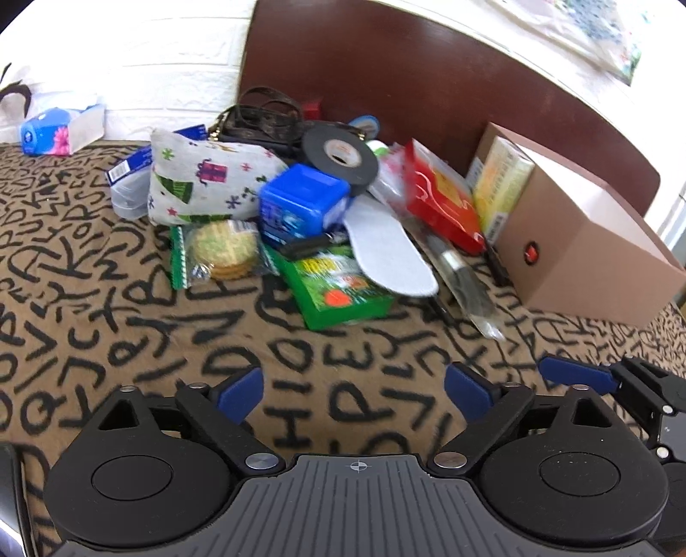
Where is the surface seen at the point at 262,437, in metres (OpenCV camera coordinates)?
(-0.048, 0.074, 0.146)

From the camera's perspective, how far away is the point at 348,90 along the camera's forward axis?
37.6 centimetres

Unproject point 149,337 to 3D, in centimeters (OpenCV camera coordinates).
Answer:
(-12.6, 2.8, 16.5)

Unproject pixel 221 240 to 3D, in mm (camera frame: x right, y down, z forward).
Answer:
(-98, -38, 219)

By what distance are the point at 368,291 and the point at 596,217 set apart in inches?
21.48

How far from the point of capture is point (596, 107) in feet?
1.291

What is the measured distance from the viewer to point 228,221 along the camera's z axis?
0.762 feet

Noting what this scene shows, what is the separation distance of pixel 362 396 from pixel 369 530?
138 millimetres

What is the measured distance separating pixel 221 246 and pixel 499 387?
0.650 feet

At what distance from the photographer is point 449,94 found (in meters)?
0.381

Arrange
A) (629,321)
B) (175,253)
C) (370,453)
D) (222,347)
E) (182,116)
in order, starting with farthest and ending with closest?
(182,116) > (629,321) > (175,253) > (222,347) > (370,453)

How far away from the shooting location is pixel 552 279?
27.0cm

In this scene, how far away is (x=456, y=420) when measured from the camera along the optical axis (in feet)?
0.597

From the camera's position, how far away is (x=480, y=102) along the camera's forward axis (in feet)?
1.267

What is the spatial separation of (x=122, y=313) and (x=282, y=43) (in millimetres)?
381

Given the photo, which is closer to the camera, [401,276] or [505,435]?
[505,435]

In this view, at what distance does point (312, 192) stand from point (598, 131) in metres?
0.539

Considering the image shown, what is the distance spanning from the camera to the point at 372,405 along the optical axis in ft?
0.579

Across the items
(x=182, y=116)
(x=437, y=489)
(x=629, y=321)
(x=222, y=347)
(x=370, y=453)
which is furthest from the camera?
(x=182, y=116)

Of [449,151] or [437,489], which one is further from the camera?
[449,151]

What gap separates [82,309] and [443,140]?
48.1 cm

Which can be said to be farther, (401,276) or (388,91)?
(388,91)

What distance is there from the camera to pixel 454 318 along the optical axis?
0.823ft
